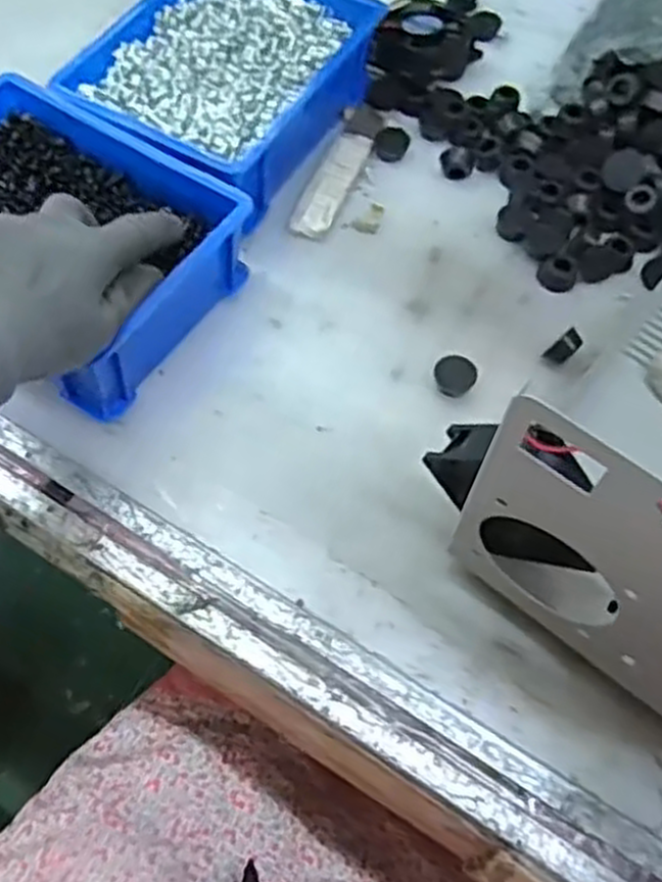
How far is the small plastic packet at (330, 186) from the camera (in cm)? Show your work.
Endpoints: (359, 135), (303, 236)
Real span ~ 8.0 cm
Span in pixels = sqrt((359 - 303)**2 + (236 - 135)**2) = 115 px
Focal length ~ 820 px
Depth = focal length * real span / span in pixels = 820 * 8.0 / 115 = 57.0 cm
